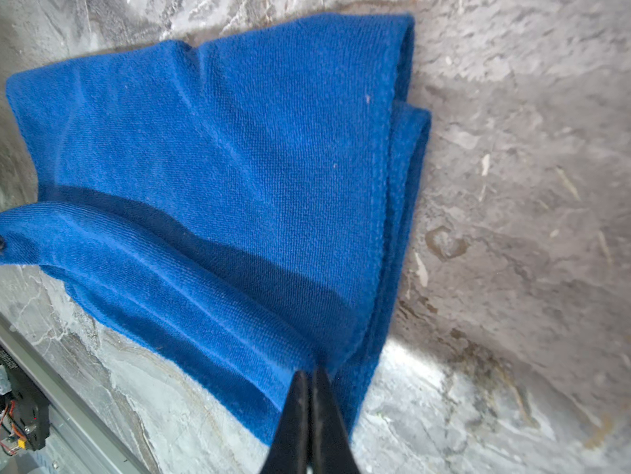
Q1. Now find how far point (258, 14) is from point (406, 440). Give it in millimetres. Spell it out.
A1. One hundred ninety-two millimetres

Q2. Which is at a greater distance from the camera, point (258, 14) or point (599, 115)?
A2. Point (258, 14)

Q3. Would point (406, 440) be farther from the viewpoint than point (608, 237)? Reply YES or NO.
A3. YES

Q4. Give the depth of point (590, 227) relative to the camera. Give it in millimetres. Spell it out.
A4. Eighty-five millimetres

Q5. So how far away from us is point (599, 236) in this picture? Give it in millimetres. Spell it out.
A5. Eighty-five millimetres

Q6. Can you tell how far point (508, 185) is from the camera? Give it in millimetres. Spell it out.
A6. Ninety-two millimetres

